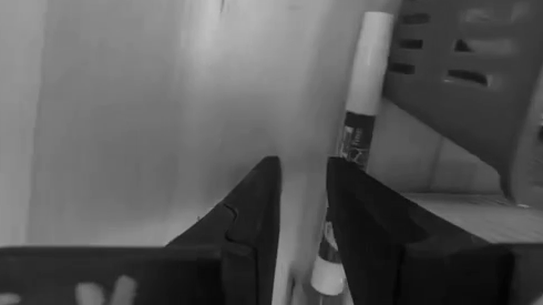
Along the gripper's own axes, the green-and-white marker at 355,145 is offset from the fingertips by 0.6 inches to the right, 0.3 inches up and 0.1 inches forward.
